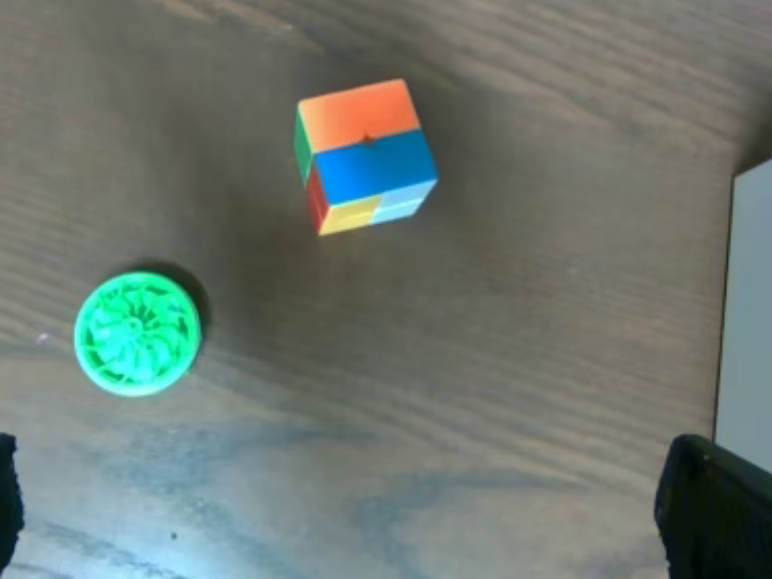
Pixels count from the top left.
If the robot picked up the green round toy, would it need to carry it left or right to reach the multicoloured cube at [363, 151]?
right
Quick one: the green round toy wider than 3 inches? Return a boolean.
False
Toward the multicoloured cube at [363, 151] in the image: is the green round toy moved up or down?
up
